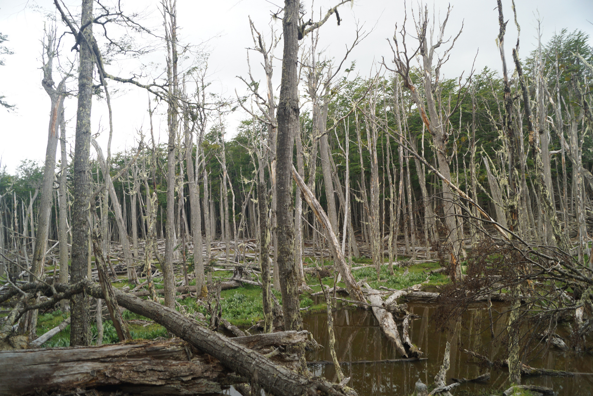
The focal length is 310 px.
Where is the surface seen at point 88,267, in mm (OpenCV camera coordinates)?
(-3563, 1181, 5320)

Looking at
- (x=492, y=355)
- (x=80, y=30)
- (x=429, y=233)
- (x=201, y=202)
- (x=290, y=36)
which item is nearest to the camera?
(x=290, y=36)

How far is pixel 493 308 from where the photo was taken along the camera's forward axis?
30.3ft

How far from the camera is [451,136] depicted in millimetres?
21641

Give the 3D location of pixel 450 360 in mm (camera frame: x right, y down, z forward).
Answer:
(3015, 3180, 6102)

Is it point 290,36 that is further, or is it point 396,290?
point 396,290

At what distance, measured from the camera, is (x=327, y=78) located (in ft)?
38.5

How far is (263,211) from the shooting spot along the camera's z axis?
269 inches

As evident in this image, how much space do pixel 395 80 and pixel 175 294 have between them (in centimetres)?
1291

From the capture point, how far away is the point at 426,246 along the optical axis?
57.5 ft

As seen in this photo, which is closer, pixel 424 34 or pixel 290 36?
pixel 290 36

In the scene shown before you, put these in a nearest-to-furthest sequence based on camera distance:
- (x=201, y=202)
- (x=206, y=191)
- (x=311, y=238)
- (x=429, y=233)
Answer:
(x=206, y=191), (x=429, y=233), (x=311, y=238), (x=201, y=202)

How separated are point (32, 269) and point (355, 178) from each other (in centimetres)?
2414

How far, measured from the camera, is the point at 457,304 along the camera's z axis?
415 centimetres

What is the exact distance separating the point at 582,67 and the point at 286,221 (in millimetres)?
21825

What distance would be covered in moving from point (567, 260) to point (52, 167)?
11.6 metres

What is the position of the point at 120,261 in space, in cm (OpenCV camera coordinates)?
(-1045, 376, 1850)

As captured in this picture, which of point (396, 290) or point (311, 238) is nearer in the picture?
point (396, 290)

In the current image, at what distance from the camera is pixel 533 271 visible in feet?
15.4

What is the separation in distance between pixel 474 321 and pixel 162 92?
31.6ft

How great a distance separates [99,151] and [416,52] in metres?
11.8

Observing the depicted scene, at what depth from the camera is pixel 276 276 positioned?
10.6m

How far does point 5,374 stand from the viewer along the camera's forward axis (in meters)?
3.23
